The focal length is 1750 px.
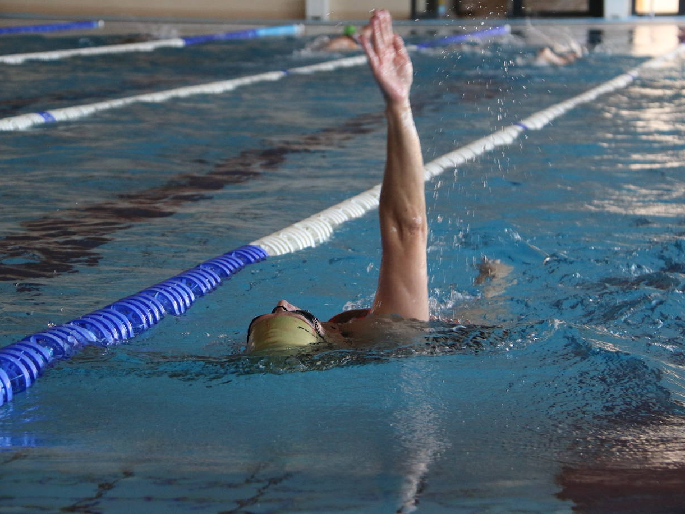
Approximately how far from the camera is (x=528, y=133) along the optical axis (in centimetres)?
1315

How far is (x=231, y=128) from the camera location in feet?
44.2

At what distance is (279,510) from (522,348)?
1.97 metres

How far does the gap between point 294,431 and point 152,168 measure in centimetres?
686

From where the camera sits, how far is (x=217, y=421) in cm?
407

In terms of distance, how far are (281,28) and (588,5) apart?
301 inches

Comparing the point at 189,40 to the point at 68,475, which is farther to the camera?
the point at 189,40

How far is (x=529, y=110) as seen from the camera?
1527 cm

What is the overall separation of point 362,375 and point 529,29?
25.9m

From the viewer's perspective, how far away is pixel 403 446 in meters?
3.76

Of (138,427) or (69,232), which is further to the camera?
(69,232)

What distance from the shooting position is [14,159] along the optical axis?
10614mm

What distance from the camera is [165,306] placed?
19.6ft

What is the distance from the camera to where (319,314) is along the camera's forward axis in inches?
251

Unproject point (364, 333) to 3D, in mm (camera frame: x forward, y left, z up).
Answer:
(4962, -62, -215)

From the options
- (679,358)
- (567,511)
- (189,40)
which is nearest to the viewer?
(567,511)

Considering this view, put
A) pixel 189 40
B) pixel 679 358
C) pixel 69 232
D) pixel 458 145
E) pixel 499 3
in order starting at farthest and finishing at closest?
pixel 499 3, pixel 189 40, pixel 458 145, pixel 69 232, pixel 679 358

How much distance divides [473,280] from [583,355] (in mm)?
2109

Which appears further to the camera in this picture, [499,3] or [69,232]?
[499,3]

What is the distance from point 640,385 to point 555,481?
3.72 feet

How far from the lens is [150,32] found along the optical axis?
93.3ft

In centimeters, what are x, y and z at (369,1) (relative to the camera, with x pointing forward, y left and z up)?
(3388, -53, 494)

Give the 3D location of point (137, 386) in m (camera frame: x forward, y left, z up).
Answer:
(4.50, 0.53, -0.33)
